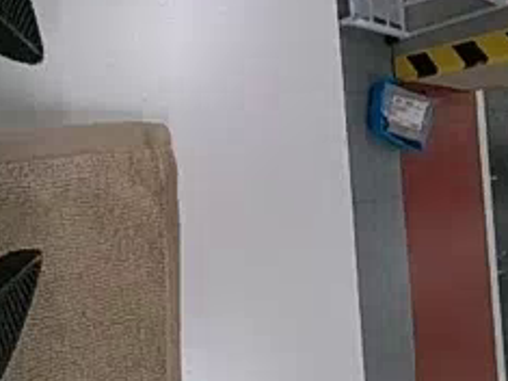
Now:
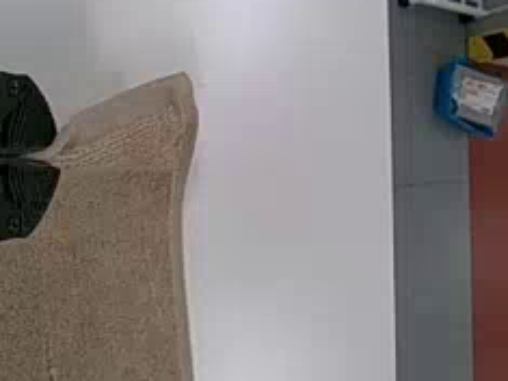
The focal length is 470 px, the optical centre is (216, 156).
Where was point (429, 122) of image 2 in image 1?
[364, 139]
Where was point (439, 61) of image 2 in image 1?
[370, 80]
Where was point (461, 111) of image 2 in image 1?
[392, 127]
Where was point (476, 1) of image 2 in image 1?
[399, 23]
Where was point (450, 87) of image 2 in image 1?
[381, 105]
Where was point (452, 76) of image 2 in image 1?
[382, 94]
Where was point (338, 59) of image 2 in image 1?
[292, 64]
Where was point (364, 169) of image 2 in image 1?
[323, 180]
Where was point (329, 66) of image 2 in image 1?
[284, 70]
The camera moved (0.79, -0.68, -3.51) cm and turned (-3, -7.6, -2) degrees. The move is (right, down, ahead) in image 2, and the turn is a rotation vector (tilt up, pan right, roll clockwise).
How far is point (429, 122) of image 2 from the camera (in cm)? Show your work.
Same point in image 1: (364, 139)
Lens distortion: small
Without the rotation = (364, 139) rotated by (3, 7.6, 2) degrees = (438, 119)
Disparity in x = 438 − 429 = 9 px, too small to triangulate
Depth ≈ 173.9 cm
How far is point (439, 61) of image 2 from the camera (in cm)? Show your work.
Same point in image 1: (370, 80)
Lens distortion: small
Without the rotation = (370, 80) rotated by (3, 7.6, 2) degrees = (448, 56)
Disparity in x = 448 − 439 = 9 px, too small to triangulate
Depth ≈ 177.8 cm
